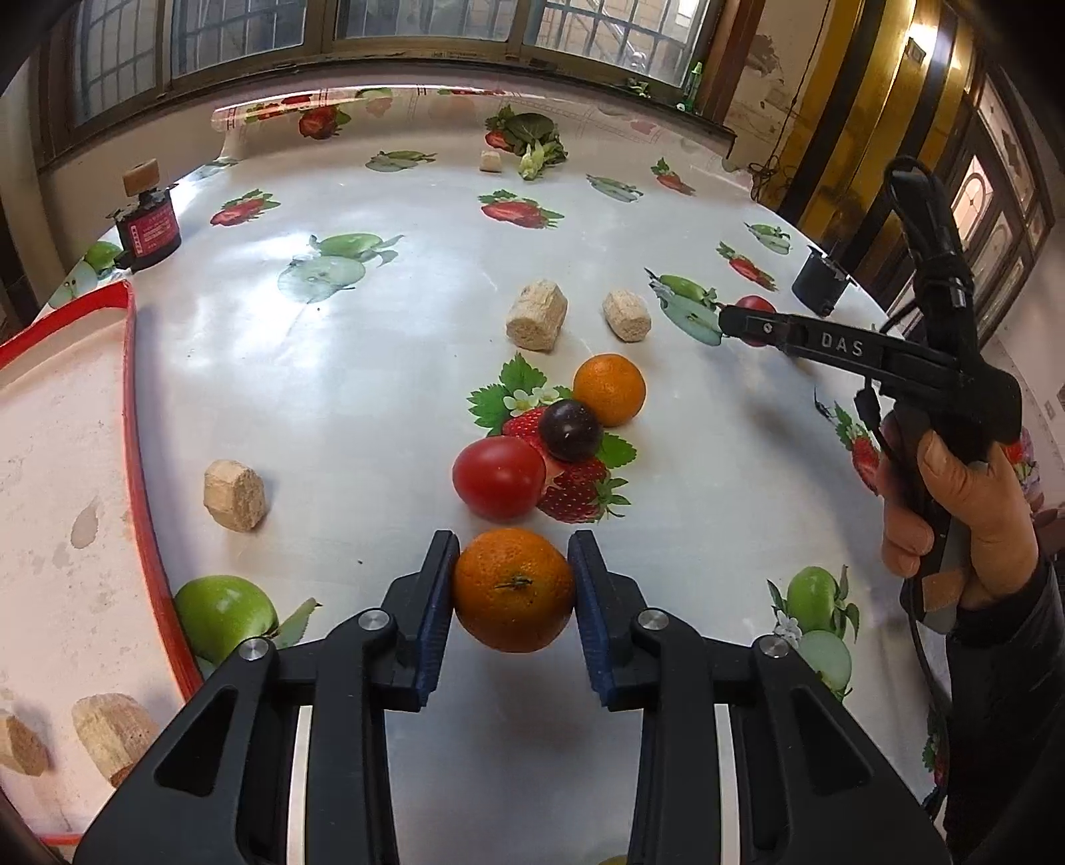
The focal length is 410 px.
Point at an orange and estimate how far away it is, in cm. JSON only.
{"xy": [512, 583], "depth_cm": 10.0}
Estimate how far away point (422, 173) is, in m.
0.373
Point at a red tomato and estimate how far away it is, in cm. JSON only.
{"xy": [500, 472], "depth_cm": 14.3}
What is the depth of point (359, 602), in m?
0.130
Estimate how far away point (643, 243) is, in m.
0.347
